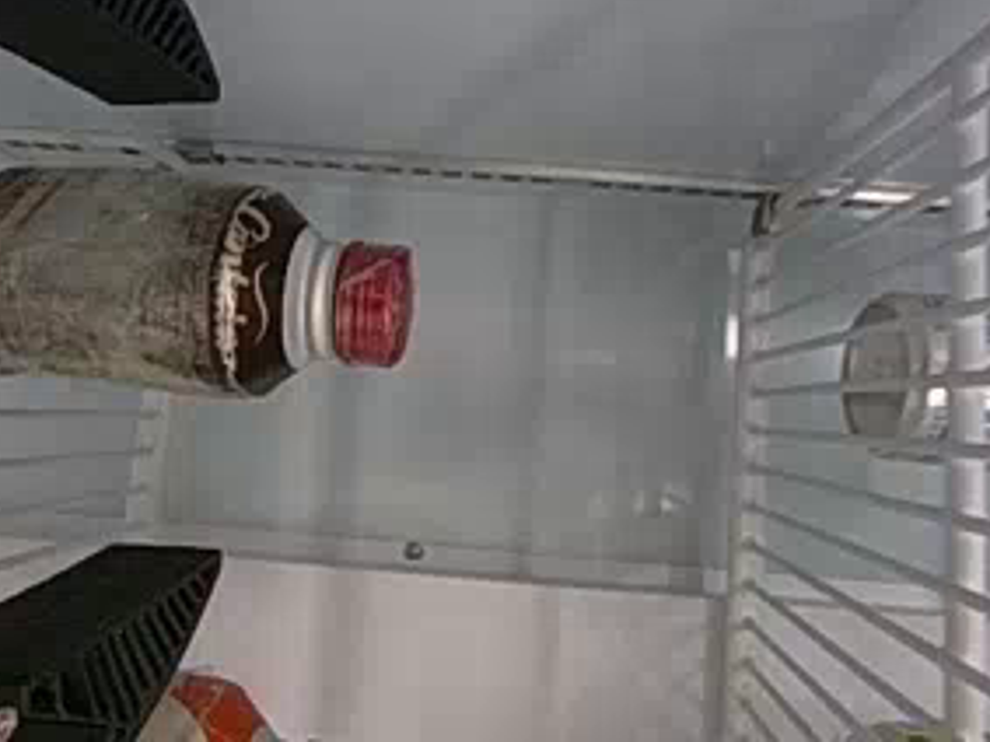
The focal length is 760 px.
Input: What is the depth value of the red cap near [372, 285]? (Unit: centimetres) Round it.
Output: 22 cm.
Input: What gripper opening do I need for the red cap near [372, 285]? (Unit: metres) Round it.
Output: 0.02 m.
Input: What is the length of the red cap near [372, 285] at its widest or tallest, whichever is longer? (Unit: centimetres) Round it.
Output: 4 cm.
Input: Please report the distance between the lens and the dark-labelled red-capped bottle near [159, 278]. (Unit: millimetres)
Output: 204 mm.
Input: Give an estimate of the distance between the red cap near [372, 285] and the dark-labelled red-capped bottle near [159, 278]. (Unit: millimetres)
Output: 57 mm.
